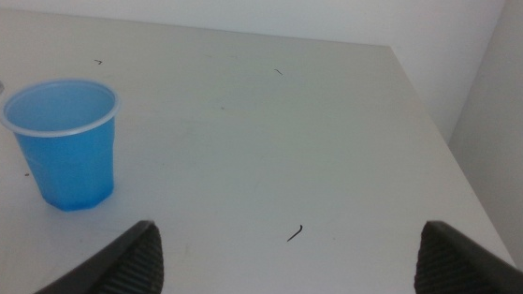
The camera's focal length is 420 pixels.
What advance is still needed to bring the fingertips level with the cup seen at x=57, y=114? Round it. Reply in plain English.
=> The approach-axis offset between the TCP and the cup seen at x=57, y=114 is 19 cm.
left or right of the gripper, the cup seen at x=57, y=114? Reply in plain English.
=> To line up with the cup seen at x=57, y=114, the gripper must shift left.
